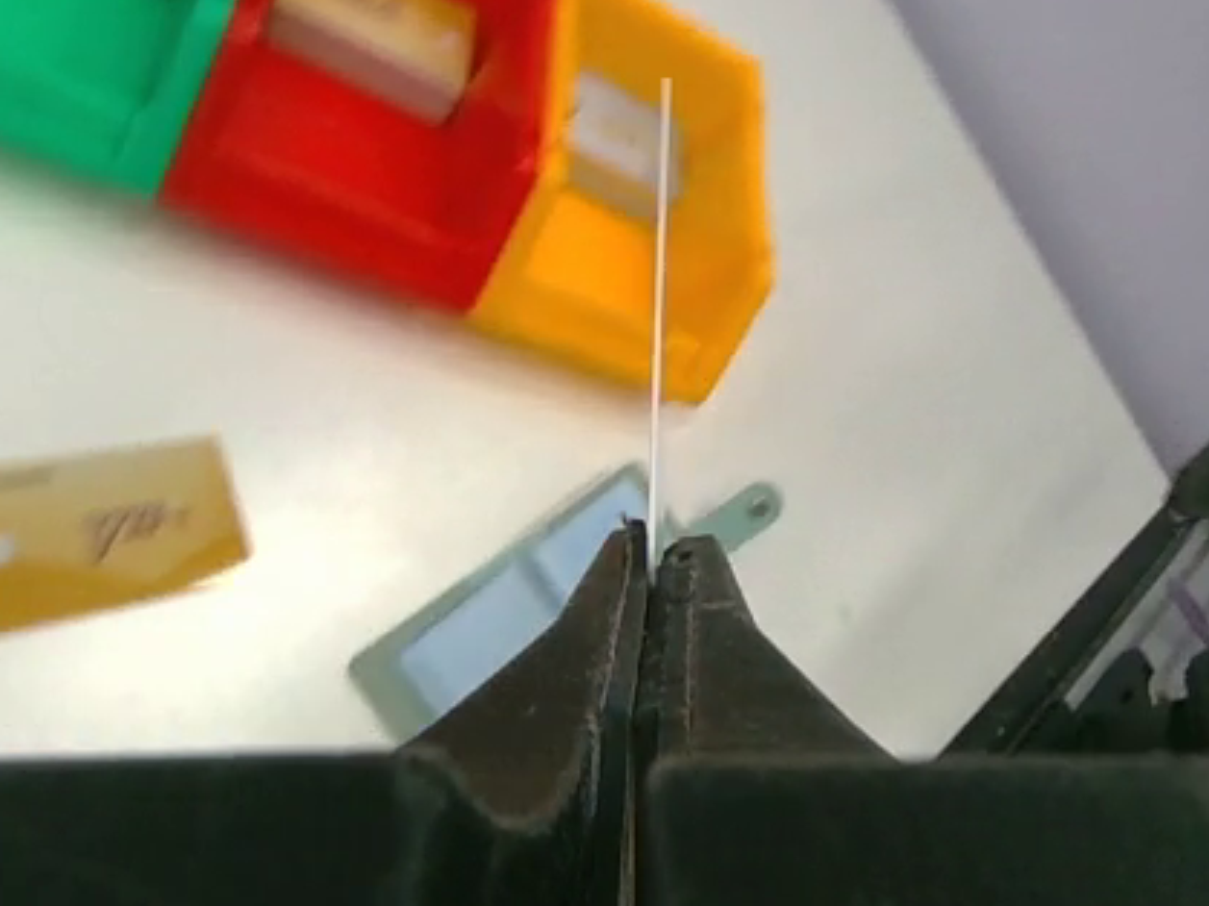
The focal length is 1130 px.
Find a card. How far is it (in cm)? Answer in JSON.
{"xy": [62, 538], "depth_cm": 35.4}
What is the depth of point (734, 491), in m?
0.56
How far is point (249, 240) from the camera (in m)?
0.44
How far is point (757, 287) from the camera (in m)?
0.51
